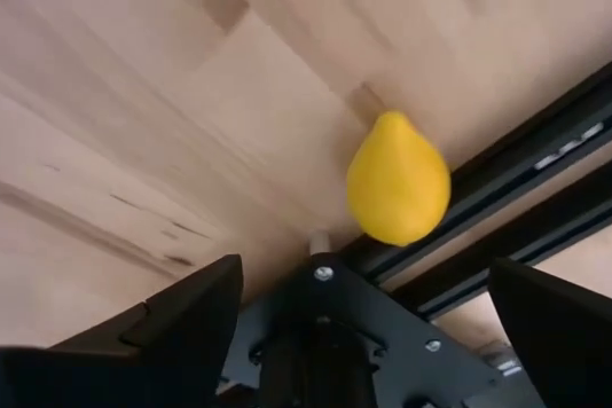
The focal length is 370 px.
the yellow lemon located at (399, 178), width
[A] 0.043 m
[B] 0.027 m
Answer: [A]
Estimate how far from the lens the yellow lemon located at (399, 178) is.
[A] 0.075 m
[B] 0.295 m
[C] 0.037 m
[D] 0.148 m
Answer: [D]
